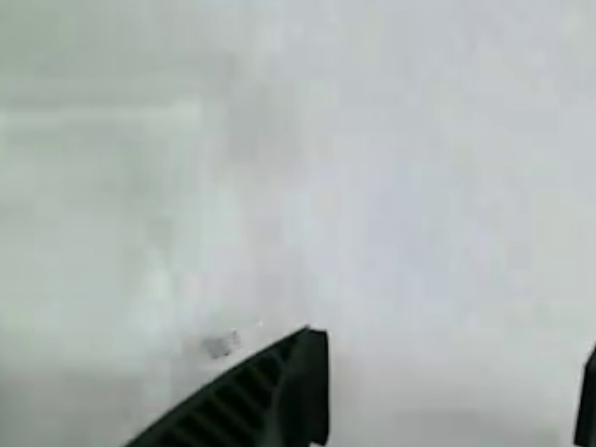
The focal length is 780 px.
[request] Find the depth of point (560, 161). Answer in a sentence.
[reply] The distance between the lens and point (560, 161) is 181 millimetres.
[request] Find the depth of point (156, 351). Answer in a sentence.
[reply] The distance between the lens and point (156, 351) is 200 millimetres.
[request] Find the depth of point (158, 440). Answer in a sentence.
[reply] The distance between the lens and point (158, 440) is 105 millimetres.
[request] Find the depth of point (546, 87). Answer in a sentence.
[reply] The distance between the lens and point (546, 87) is 175 millimetres.
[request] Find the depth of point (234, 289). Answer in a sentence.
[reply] The distance between the lens and point (234, 289) is 199 millimetres.
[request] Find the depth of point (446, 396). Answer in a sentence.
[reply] The distance between the lens and point (446, 396) is 208 millimetres.
